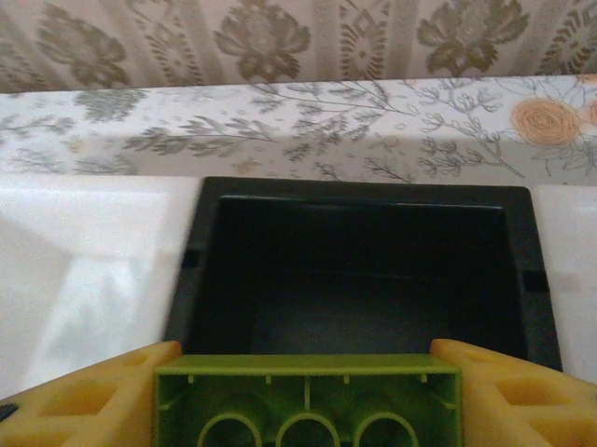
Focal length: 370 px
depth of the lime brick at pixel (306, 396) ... 7 centimetres
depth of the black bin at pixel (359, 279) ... 19 centimetres
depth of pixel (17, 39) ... 27 centimetres
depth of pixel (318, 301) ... 19 centimetres
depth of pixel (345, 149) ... 24 centimetres
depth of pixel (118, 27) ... 26 centimetres
